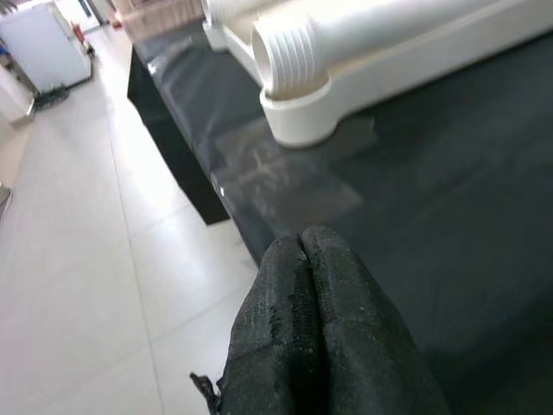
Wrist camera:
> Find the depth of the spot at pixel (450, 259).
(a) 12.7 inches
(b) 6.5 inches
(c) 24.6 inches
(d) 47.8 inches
b
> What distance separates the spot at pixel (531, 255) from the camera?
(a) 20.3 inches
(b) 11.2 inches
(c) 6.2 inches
c
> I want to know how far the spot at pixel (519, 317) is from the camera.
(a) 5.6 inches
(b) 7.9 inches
a
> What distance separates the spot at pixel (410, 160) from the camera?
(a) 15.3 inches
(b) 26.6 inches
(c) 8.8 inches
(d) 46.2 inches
c
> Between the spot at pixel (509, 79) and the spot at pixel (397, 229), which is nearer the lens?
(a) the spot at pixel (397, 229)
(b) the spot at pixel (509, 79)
a
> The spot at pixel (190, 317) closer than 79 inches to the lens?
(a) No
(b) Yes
b
